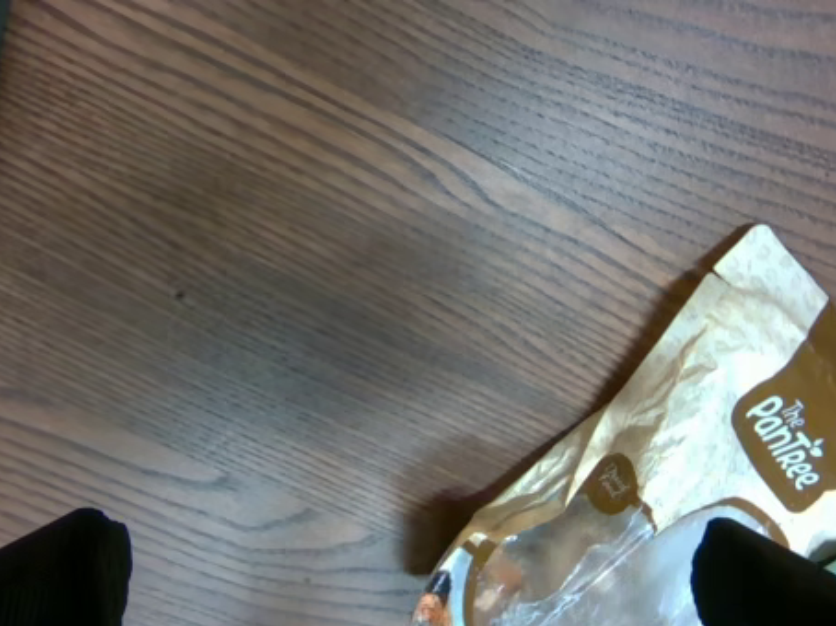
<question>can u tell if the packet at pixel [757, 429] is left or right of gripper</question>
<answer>right</answer>
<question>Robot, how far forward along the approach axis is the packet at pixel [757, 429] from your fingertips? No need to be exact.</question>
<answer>5 inches</answer>
